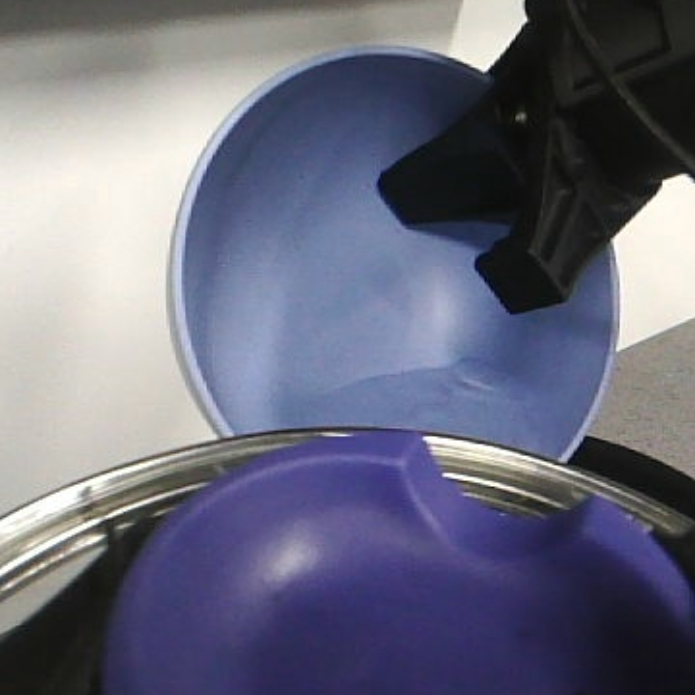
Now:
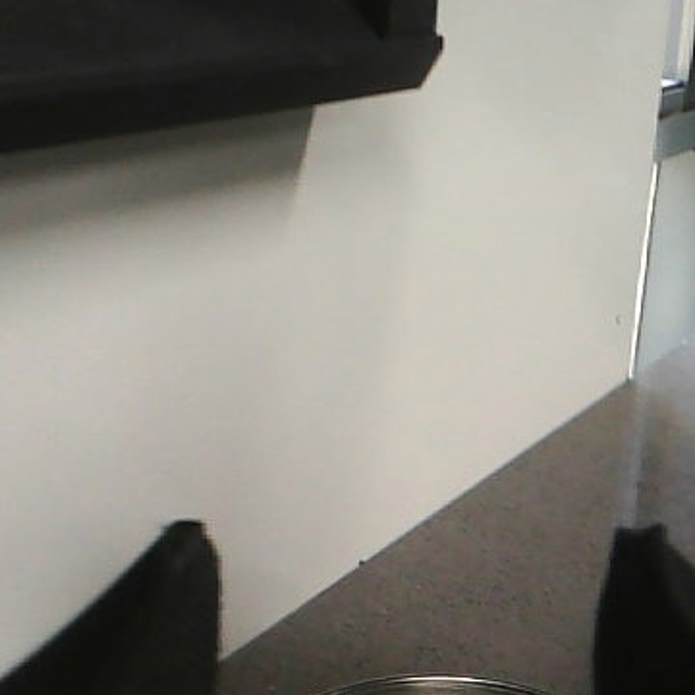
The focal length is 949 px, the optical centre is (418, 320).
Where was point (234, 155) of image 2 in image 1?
[394, 10]
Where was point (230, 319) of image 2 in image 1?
hidden
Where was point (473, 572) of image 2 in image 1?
[605, 421]
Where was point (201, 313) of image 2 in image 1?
hidden
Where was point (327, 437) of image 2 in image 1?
hidden
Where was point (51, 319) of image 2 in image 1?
hidden
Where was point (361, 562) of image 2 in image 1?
hidden
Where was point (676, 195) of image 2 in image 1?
out of view
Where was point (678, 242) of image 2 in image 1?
out of view
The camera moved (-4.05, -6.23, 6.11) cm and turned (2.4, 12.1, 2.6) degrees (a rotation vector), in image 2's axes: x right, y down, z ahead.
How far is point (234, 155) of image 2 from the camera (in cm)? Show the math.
In image 1: (394, 10)
Lens distortion: small
Without the rotation = (394, 10) rotated by (-2.4, -12.1, -2.6) degrees = (177, 51)
Shift in y = 51 - 155 = -104 px
Pixels from centre = 51 - 320 = -269 px
Depth = (focal length · move down - pixels from centre · move ahead) / shift = (949 · (-6.23) - (-269) · 6.11) / (-104) = (-5912.27 - (-1643.59)) / (-104) = -4268.68 / (-104) = 41.0 cm
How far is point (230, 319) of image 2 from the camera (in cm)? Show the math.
In image 1: hidden, so can't triangulate
Estimated depth ≈ 44.4 cm
